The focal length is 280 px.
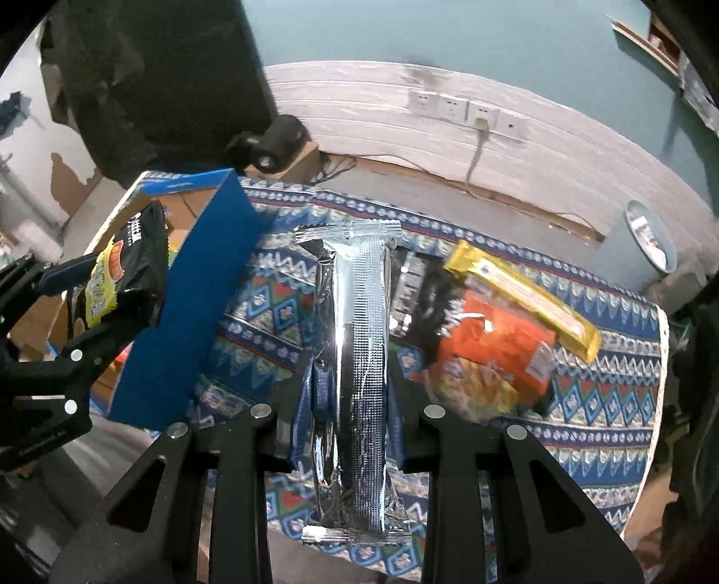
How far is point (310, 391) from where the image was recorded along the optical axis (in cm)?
9.4

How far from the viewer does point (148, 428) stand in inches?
7.90

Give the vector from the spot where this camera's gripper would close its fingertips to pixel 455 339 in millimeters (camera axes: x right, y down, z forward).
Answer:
(96, 7, 105)

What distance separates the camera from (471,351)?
8.98 inches

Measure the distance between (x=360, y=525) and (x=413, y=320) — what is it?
0.213 meters

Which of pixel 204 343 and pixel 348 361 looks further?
pixel 204 343

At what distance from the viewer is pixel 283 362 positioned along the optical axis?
28.3 cm

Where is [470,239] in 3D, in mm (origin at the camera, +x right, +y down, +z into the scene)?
(148, -62, 308)

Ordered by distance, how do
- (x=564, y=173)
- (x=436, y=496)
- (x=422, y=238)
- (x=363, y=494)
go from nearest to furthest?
(x=436, y=496) < (x=363, y=494) < (x=422, y=238) < (x=564, y=173)

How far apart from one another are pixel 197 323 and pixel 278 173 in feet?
2.306

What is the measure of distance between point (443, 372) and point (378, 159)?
870mm

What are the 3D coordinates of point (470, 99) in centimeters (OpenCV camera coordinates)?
(32.7, -51.0, 55.6)

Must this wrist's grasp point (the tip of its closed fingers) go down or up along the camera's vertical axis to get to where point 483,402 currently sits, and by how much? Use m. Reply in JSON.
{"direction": "down", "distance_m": 0.054}

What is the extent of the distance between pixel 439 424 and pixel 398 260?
9.27 inches

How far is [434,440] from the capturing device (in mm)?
67

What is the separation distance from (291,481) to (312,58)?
0.972m

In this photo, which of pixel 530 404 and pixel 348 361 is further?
pixel 530 404

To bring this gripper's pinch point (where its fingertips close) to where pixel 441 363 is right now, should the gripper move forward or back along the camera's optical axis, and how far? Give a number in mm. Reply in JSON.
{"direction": "forward", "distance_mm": 92}

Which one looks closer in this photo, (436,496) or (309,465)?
(436,496)

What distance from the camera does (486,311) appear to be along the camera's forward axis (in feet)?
0.740

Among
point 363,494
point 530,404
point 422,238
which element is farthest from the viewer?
point 422,238

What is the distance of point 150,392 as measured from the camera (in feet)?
0.674

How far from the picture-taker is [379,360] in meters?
0.098

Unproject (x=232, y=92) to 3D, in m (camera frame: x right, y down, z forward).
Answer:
(-0.360, -0.618, 0.646)

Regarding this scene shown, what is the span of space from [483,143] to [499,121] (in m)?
0.097

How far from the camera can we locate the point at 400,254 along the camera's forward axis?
295mm

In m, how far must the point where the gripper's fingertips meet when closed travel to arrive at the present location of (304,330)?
0.175
